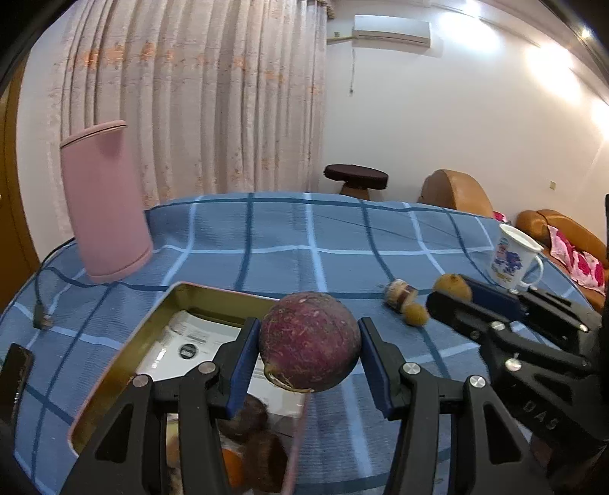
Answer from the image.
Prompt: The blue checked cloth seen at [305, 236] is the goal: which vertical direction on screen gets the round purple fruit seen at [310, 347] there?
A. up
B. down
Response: A.

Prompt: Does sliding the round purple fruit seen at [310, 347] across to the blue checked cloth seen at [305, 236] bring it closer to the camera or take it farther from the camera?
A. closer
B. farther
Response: B.

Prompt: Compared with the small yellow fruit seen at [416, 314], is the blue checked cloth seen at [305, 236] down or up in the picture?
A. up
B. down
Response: A.

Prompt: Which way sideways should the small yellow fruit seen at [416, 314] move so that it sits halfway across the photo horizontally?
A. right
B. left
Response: B.

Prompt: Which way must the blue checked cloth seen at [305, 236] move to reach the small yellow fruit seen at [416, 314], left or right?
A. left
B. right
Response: B.

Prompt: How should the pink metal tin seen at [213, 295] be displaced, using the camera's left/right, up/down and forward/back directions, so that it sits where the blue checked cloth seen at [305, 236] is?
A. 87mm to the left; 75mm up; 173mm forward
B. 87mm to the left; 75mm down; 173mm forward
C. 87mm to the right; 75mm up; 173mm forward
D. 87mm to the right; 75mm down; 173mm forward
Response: C.

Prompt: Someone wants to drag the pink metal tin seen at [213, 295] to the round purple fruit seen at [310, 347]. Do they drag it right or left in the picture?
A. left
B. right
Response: B.

